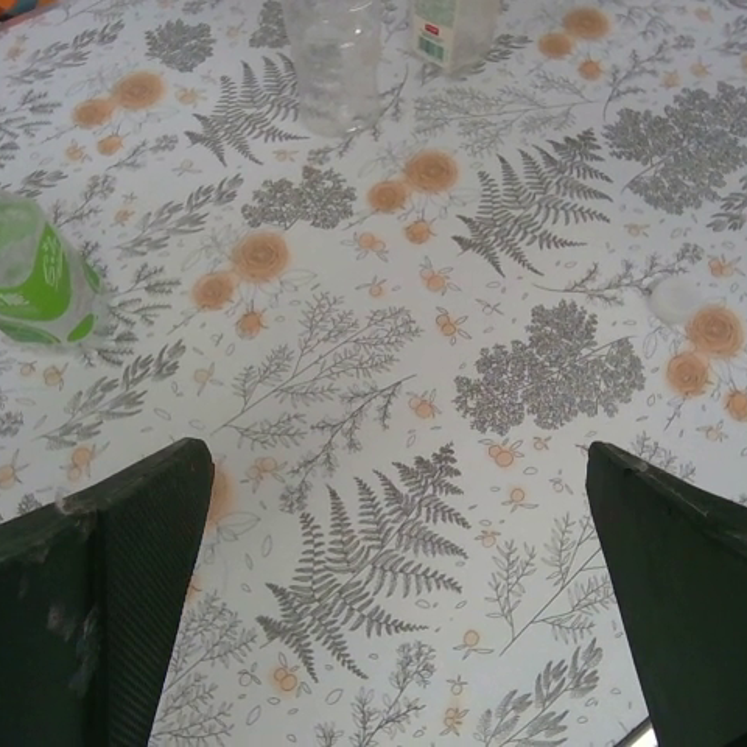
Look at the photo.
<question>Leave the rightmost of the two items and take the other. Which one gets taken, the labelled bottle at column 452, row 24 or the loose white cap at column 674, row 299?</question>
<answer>The labelled bottle.</answer>
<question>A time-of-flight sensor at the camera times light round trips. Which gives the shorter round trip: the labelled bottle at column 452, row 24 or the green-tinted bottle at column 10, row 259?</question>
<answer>The green-tinted bottle.</answer>
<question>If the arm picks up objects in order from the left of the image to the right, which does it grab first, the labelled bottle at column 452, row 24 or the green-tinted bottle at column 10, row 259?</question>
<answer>The green-tinted bottle.</answer>
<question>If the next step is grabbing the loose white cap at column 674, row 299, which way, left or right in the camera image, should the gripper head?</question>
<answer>Right.</answer>
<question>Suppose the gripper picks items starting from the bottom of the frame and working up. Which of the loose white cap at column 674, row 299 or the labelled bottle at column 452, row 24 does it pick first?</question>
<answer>The loose white cap.</answer>
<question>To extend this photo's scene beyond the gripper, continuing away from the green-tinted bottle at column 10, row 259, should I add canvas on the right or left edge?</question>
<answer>Right.</answer>
